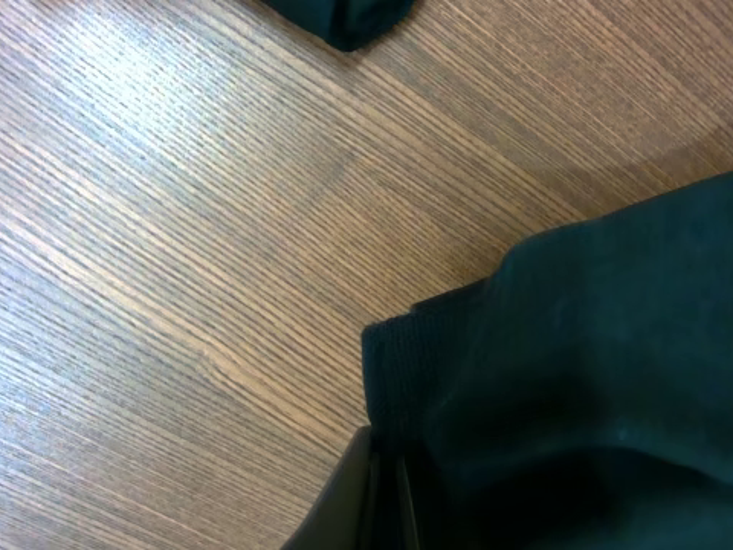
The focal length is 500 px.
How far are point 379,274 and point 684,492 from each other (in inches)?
6.78

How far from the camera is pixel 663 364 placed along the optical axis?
208mm

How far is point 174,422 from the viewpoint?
19.2 cm

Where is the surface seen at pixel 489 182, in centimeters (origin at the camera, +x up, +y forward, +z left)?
(3.6, 19.4, -4.9)

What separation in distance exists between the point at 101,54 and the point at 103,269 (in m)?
0.074

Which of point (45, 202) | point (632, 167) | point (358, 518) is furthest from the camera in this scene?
point (632, 167)

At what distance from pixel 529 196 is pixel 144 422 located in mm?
173

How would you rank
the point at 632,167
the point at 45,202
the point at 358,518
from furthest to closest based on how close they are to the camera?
the point at 632,167 > the point at 45,202 > the point at 358,518

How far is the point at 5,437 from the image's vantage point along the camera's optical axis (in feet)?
0.612

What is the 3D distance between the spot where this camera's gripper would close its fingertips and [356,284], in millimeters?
103

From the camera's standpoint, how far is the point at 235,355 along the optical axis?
192 mm

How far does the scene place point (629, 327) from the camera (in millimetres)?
204

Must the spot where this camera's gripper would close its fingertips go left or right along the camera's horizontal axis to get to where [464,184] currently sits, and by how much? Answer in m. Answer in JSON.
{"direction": "right", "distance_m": 0.035}

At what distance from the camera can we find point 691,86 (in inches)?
7.81

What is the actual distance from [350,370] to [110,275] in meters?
0.095

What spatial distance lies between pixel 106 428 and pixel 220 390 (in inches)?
1.73

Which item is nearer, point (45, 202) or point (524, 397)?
point (45, 202)

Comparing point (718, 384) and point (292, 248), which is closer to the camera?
point (292, 248)

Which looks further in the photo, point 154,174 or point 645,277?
point 645,277

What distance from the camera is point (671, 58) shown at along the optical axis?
19.6 cm

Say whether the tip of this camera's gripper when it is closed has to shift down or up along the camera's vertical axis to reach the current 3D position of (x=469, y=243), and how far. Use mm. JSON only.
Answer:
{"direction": "up", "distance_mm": 47}

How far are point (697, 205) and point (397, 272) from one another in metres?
0.130

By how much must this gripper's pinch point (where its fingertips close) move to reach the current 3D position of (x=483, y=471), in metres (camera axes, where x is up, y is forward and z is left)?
(-0.048, 0.108, -0.044)

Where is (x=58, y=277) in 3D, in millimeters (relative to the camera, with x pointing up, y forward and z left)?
(-1, 181, 109)

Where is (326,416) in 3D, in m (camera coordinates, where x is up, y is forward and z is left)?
(-0.056, 0.199, 0.016)

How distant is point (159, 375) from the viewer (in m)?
0.190

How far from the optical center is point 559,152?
0.196m
